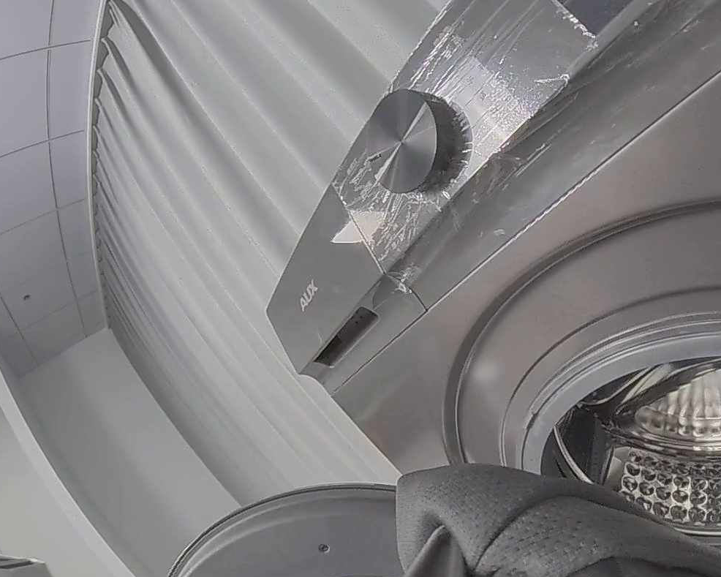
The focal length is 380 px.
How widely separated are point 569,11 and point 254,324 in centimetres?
156.1

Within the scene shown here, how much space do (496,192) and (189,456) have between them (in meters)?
4.181

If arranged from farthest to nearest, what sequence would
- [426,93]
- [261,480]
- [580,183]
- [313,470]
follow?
[261,480] > [313,470] > [426,93] > [580,183]

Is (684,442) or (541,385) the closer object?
(541,385)

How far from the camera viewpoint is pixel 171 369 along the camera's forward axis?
9.477ft

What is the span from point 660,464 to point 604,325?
0.455 m

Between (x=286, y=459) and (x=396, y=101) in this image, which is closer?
(x=396, y=101)

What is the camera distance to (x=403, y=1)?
0.722 metres

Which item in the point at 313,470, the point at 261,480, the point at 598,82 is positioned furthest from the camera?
the point at 261,480

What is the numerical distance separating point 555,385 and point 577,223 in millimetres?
116

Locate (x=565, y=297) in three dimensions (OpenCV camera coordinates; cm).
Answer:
(12.3, 0.4, 20.6)

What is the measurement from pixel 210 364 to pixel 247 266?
39.79 inches

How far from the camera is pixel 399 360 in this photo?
320 millimetres

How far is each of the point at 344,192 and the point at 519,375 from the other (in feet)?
0.621

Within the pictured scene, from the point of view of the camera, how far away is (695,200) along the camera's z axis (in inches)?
5.15

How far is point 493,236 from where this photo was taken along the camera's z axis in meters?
0.213

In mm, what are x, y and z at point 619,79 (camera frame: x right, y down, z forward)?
(109, -99, 133)

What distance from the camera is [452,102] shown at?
197 mm

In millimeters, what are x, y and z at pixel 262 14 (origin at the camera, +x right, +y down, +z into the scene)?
(-310, -746, 957)

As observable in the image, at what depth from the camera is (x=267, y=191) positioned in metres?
1.183

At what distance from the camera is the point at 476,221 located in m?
0.216

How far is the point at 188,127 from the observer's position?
138.5 cm

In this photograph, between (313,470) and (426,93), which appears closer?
(426,93)
